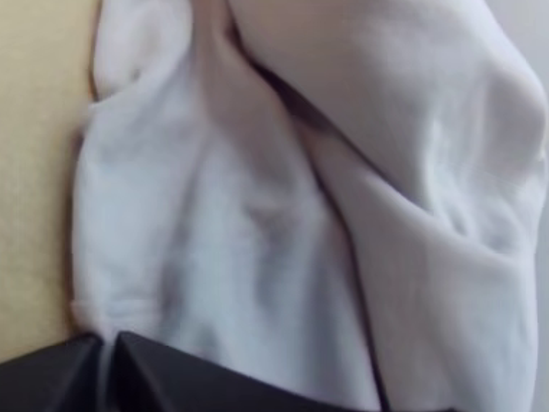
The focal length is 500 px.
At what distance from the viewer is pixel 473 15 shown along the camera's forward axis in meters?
0.127

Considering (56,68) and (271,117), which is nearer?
(56,68)

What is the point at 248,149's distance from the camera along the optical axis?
0.140 meters

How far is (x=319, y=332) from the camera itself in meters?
0.129

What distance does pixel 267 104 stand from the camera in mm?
143

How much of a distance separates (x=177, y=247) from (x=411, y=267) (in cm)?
6.0

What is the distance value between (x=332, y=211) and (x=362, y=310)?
2.9 cm

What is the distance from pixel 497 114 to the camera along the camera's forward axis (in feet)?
0.458

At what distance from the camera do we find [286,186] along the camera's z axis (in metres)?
0.138

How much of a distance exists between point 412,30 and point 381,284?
0.215 ft

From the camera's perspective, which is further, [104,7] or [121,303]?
[104,7]

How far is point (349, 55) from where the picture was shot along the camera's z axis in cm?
12.3

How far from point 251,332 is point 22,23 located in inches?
3.91

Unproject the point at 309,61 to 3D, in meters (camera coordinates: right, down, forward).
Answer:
(0.011, -0.039, 0.131)

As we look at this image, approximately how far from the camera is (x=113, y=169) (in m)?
0.115

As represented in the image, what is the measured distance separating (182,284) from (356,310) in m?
0.050

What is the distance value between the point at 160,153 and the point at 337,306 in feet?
0.205

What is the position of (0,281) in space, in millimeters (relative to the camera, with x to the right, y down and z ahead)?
(-56, 16, 90)

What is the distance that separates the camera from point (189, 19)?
14.9 cm

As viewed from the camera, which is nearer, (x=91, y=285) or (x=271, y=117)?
(x=91, y=285)

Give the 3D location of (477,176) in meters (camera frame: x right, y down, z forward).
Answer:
(0.063, -0.009, 0.141)
